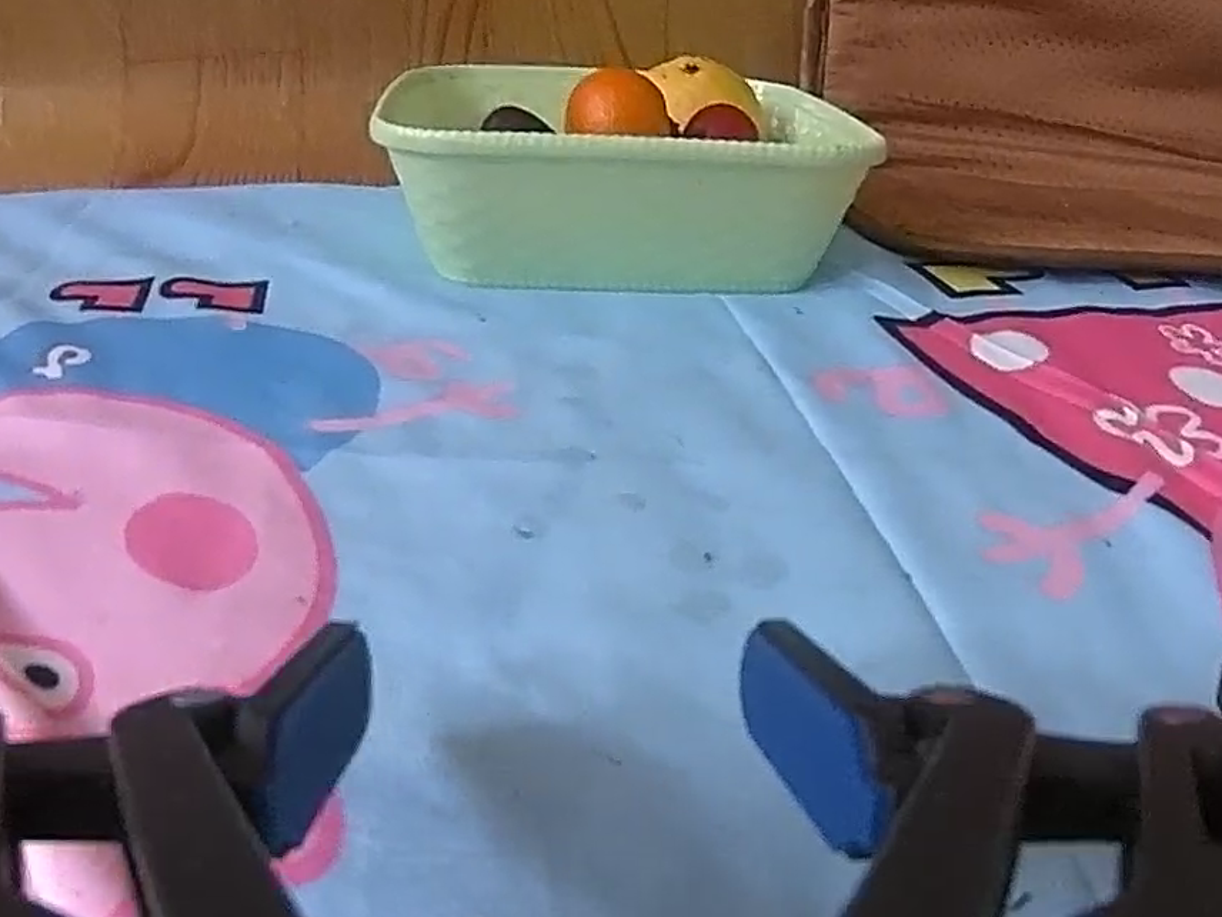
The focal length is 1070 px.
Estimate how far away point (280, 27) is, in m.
0.471
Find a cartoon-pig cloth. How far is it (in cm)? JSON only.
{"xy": [620, 460], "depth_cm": 25.2}
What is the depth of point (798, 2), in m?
0.494
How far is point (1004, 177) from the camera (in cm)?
47.9
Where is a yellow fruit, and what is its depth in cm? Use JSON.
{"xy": [710, 77], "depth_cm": 41.0}
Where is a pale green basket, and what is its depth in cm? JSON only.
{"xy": [634, 220], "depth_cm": 32.9}
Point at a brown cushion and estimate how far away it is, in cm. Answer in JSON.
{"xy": [1091, 56], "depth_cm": 50.2}
